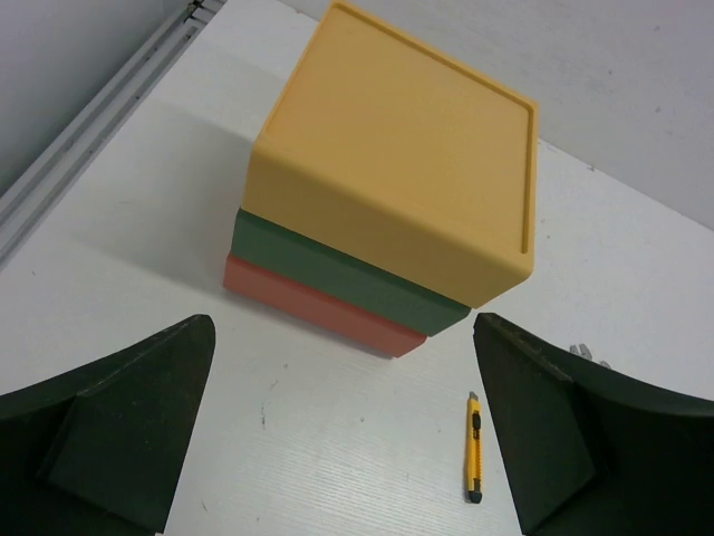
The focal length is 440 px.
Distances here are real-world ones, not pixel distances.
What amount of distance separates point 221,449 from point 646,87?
736 millimetres

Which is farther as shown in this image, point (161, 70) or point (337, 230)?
point (161, 70)

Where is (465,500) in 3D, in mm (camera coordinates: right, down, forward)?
(103, 220, 421)

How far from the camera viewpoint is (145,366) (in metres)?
0.10

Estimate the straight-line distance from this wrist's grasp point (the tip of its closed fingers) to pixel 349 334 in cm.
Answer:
28.2

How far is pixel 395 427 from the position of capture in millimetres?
428

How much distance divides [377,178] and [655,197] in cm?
73.9

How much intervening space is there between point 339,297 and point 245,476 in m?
0.17

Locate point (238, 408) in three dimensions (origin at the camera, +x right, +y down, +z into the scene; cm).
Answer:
(-10.8, 11.9, 38.7)

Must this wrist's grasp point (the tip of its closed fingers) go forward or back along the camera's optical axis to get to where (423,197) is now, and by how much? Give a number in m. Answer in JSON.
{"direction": "forward", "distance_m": 0.125}

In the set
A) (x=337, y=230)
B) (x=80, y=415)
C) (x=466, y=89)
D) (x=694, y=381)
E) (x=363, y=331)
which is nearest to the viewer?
(x=80, y=415)

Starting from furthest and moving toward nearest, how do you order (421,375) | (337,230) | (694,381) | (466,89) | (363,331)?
(694,381), (421,375), (363,331), (466,89), (337,230)

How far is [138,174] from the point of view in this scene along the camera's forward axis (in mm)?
448

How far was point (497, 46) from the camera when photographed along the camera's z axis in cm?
64.0

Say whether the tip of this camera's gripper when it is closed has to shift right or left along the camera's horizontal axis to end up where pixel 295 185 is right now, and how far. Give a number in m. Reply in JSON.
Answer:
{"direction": "left", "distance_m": 0.033}

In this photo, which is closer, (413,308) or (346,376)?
(413,308)

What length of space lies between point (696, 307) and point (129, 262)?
2.652 feet

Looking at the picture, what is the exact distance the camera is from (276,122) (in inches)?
10.20

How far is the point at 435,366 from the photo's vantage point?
1.547 feet

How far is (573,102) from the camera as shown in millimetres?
679

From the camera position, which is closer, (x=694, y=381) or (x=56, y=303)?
(x=56, y=303)

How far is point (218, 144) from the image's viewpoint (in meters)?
0.50

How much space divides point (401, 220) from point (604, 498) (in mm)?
205

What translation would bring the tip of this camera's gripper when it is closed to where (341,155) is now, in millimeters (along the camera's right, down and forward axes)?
(-5, -89, 116)

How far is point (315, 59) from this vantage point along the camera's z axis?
295mm

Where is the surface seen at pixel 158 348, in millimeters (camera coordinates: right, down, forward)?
(-51, 19, 110)

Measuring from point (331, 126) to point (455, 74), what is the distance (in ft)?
0.44
